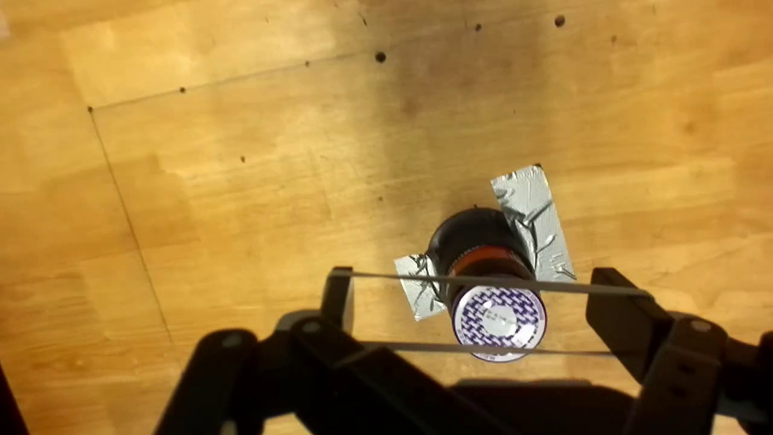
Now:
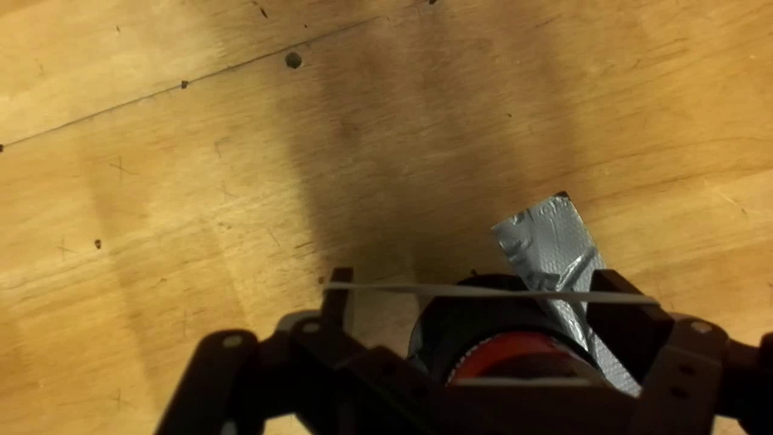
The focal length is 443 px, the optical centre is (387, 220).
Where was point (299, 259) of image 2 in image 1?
[368, 184]
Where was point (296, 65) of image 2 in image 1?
[382, 60]
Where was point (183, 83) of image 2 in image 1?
[306, 62]
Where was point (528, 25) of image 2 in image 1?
[537, 53]
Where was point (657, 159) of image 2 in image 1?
[602, 151]
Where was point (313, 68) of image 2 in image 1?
[393, 64]
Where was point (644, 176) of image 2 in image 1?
[591, 161]
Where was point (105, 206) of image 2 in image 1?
[249, 136]
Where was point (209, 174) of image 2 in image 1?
[317, 124]
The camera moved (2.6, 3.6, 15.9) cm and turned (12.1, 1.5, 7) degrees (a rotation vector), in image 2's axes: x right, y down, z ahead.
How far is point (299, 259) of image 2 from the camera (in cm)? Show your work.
Same point in image 1: (368, 184)
Lens distortion: small
With the camera's turn undone = (368, 184) rotated by (-12.1, -1.5, -7) degrees = (358, 281)
Shift in x = 358 - 299 = 59 px
Pixels from centre = 358 - 387 = -29 px
Depth = (focal length * move right - pixels from centre * move ahead) / shift = (443 * 2.6 - (-29) * 15.9) / 59 = (1151.8 - (-461.1)) / 59 = 1612.9 / 59 = 27.3 cm
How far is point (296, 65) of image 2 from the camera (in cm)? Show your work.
Same point in image 1: (382, 60)
Lens distortion: small
With the camera's turn undone = (382, 60) rotated by (-12.1, -1.5, -7) degrees = (358, 162)
Shift in y = 162 - 65 = 97 px
Pixels from centre = 162 - 220 = -58 px
Depth = (focal length * move down - pixels from centre * move ahead) / shift = (443 * 3.6 - (-58) * 15.9) / 97 = (1594.8 - (-922.2)) / 97 = 2517 / 97 = 25.9 cm
